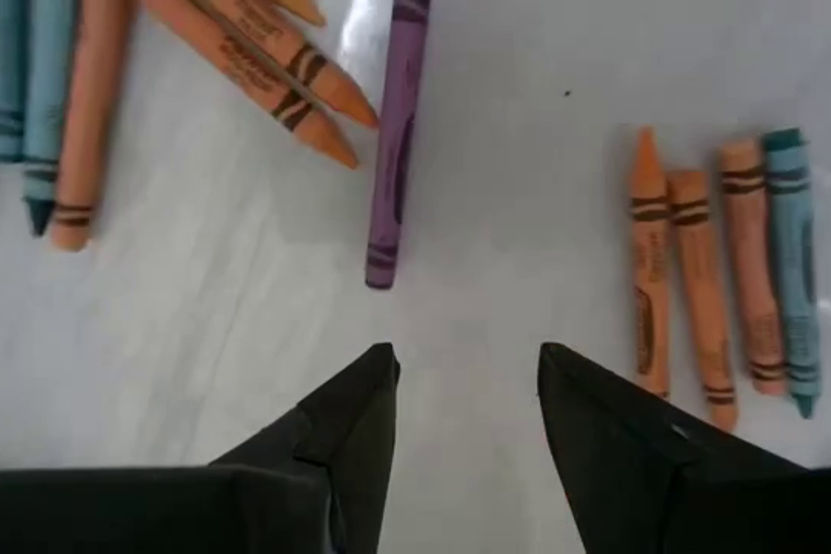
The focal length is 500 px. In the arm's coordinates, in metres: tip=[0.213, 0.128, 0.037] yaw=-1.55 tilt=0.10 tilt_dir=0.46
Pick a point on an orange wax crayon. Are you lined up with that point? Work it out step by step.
Orange wax crayon: at (744, 176)
Going straight down, the gripper lands at: (463, 314)
Gap right in the image ≈ 0.068 m
Gap up in the image ≈ 0.040 m
Image right, in the arm's axes = (cos(yaw), sin(yaw)) = (cos(-1.55), sin(-1.55)) = (0.021, -1.000)
Image up, in the arm's axes = (-sin(yaw), cos(yaw)) = (1.000, 0.021)
Move = gap right * image right + gap up * image up = 0.068 * (0.021, -1.000) + 0.040 * (1.000, 0.021) = (0.041, -0.067) m
Goal = tip + move = (0.213, 0.128) + (0.041, -0.067) = (0.254, 0.061) m
Distance to move = sqrt(0.041^2 + (-0.067)^2) = 0.079 m
Lined up (within 0.02 m)? 0.079 >= 0.02, so no
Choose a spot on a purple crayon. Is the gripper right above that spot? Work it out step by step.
Purple crayon: at (402, 93)
Going straight down, the gripper lands at: (463, 314)
Gap right in the image ≈ -0.015 m
Gap up in the image ≈ 0.058 m
Image right, in the arm's axes = (cos(yaw), sin(yaw)) = (cos(-1.55), sin(-1.55)) = (0.021, -1.000)
Image up, in the arm's axes = (-sin(yaw), cos(yaw)) = (1.000, 0.021)
Move = gap right * image right + gap up * image up = -0.015 * (0.021, -1.000) + 0.058 * (1.000, 0.021) = (0.058, 0.016) m
Goal = tip + move = (0.213, 0.128) + (0.058, 0.016) = (0.271, 0.144) m
Distance to move = sqrt(0.058^2 + 0.016^2) = 0.060 m
Lined up (within 0.02 m)? 0.060 >= 0.02, so no
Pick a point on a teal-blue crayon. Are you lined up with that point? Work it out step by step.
Teal-blue crayon: at (788, 170)
Going straight down, the gripper lands at: (463, 314)
Gap right in the image ≈ 0.078 m
Gap up in the image ≈ 0.040 m
Image right, in the arm's axes = (cos(yaw), sin(yaw)) = (cos(-1.55), sin(-1.55)) = (0.021, -1.000)
Image up, in the arm's axes = (-sin(yaw), cos(yaw)) = (1.000, 0.021)
Move = gap right * image right + gap up * image up = 0.078 * (0.021, -1.000) + 0.040 * (1.000, 0.021) = (0.042, -0.077) m
Goal = tip + move = (0.213, 0.128) + (0.042, -0.077) = (0.255, 0.051) m
Distance to move = sqrt(0.042^2 + (-0.077)^2) = 0.088 m
Lined up (within 0.02 m)? 0.088 >= 0.02, so no
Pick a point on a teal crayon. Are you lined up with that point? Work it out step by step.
Teal crayon: at (39, 146)
Going straight down, the gripper lands at: (463, 314)
Gap right in the image ≈ -0.104 m
Gap up in the image ≈ 0.047 m
Image right, in the arm's axes = (cos(yaw), sin(yaw)) = (cos(-1.55), sin(-1.55)) = (0.021, -1.000)
Image up, in the arm's axes = (-sin(yaw), cos(yaw)) = (1.000, 0.021)
Move = gap right * image right + gap up * image up = -0.104 * (0.021, -1.000) + 0.047 * (1.000, 0.021) = (0.045, 0.105) m
Goal = tip + move = (0.213, 0.128) + (0.045, 0.105) = (0.258, 0.233) m
Distance to move = sqrt(0.045^2 + 0.105^2) = 0.114 m
Lined up (within 0.02 m)? 0.114 >= 0.02, so no
